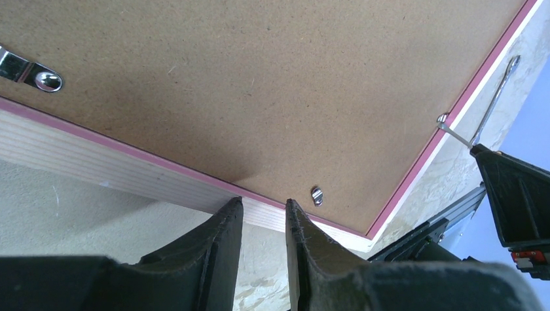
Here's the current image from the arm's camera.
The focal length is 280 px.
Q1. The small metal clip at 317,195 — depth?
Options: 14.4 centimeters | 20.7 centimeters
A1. 20.7 centimeters

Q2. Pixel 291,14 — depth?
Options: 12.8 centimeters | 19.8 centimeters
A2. 12.8 centimeters

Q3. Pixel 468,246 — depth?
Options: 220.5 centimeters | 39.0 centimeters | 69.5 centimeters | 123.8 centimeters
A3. 69.5 centimeters

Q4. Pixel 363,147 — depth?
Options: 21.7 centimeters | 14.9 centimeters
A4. 21.7 centimeters

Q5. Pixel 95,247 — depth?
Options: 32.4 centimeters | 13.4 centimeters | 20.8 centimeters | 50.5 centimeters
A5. 13.4 centimeters

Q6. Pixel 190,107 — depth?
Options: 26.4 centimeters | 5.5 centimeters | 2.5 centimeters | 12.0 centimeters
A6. 12.0 centimeters

